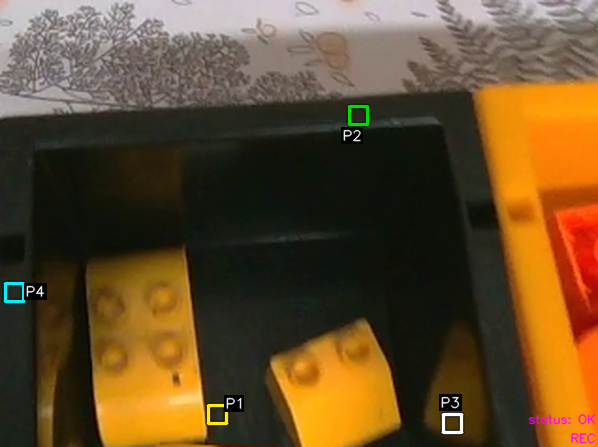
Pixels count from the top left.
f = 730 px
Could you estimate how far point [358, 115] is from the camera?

About 18.6 cm.

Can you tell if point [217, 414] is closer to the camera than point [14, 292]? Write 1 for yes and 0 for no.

0

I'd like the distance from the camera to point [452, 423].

Its depth is about 19.0 cm.

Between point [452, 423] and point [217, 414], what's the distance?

About 7.7 cm.

